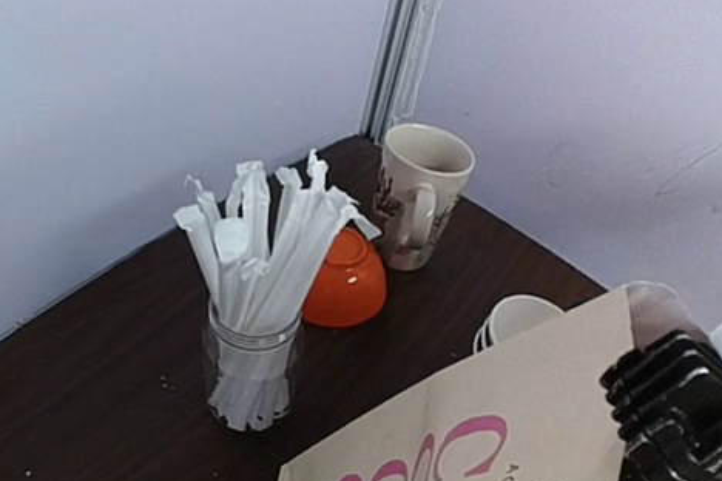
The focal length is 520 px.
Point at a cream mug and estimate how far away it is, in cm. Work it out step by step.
Location: (414, 232)
Edge pixels: (378, 180), (450, 214)
Apparent size = sqrt((450 - 378)^2 + (214 - 180)^2) = 80 px
True size ≈ 8.0 cm
Depth = focal length * true size / apparent size = 520 * 8.0 / 80 = 52.0 cm
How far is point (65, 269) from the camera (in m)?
0.463
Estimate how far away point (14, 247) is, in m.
0.397
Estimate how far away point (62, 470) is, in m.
0.354
